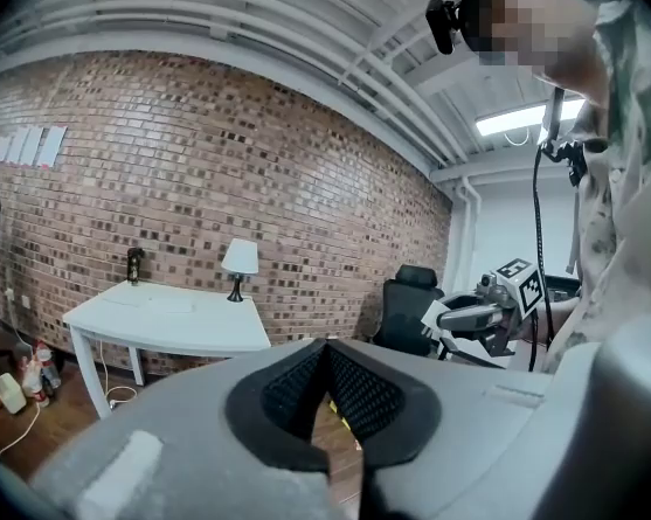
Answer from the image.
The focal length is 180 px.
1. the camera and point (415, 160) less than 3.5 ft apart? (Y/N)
N
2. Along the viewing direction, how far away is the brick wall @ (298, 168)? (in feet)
3.9 ft
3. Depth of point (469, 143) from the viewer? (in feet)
5.7 ft
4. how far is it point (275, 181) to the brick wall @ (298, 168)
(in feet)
0.7 ft
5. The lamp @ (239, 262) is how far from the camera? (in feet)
2.9 ft
